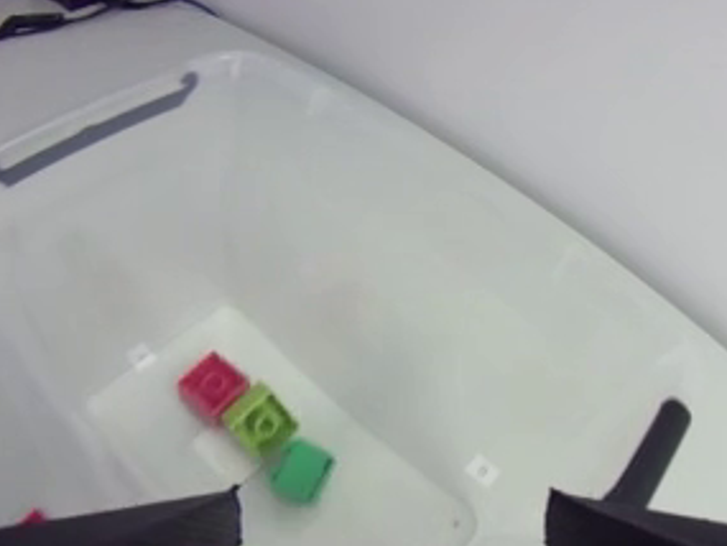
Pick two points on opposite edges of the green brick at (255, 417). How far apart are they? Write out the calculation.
Physical size ≈ 3.6 cm
Edges: (239, 397), (279, 446)
Apparent size = sqrt((279 - 239)^2 + (446 - 397)^2) = 63 px
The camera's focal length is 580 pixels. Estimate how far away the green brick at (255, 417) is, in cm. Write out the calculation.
Distance from the camera = focal length * physical size / apparent size = 580 * 3.6 / 63 = 33.1 cm
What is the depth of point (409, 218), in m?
0.259
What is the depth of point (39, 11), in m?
0.666
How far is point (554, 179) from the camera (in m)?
0.523
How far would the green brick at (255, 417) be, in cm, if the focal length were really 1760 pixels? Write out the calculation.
Distance from the camera = focal length * physical size / apparent size = 1760 * 3.6 / 63 = 100.6 cm
